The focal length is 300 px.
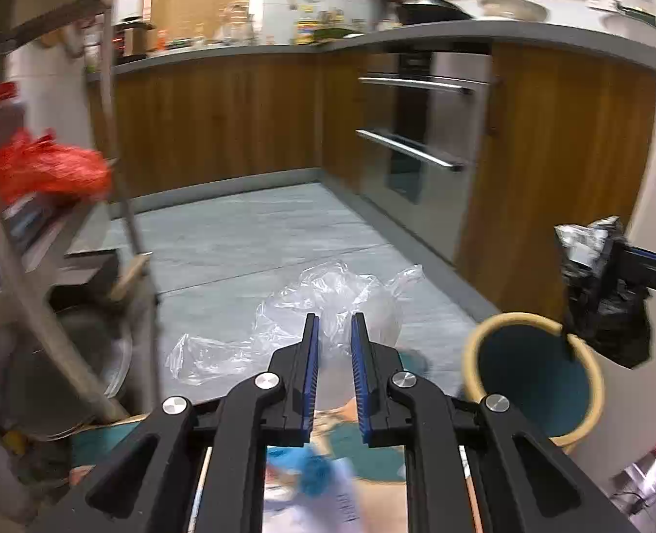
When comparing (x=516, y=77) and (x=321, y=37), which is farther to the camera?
(x=321, y=37)

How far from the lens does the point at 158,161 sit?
49.62 inches

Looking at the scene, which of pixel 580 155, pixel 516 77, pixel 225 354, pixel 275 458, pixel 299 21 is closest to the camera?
pixel 225 354

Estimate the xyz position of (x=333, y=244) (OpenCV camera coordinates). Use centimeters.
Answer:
(1.9, -8.5, 114.2)

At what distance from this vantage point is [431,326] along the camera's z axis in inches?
31.15

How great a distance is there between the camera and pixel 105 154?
43.54 inches

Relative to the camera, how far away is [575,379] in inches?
14.00

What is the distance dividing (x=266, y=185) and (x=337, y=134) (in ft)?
1.648

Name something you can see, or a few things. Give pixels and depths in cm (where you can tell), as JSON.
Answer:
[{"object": "crumpled clear plastic bag", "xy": [336, 302]}, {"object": "oven", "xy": [424, 137], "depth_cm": 80.5}, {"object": "red bag", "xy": [50, 171]}, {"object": "steel shelf rack", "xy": [51, 244]}]

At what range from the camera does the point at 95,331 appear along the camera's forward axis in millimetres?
428

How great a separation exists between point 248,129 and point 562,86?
1368mm

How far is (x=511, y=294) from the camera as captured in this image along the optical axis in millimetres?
640

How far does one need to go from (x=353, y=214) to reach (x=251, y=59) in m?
0.925

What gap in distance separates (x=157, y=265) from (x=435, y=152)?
1028mm

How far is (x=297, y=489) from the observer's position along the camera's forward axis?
209mm

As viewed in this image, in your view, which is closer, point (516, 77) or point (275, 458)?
point (275, 458)

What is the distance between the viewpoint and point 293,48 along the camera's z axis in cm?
119.3

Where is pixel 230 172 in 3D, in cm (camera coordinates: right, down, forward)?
(-51.5, -48.9, 145.5)
